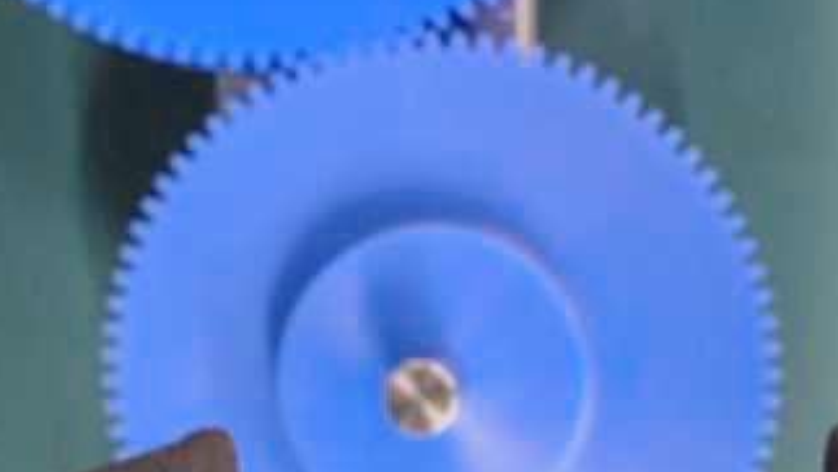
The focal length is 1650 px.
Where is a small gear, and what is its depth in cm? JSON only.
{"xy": [442, 372], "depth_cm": 25.7}
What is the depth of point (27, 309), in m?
0.333
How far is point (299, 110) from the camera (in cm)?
27.8
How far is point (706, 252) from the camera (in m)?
0.278
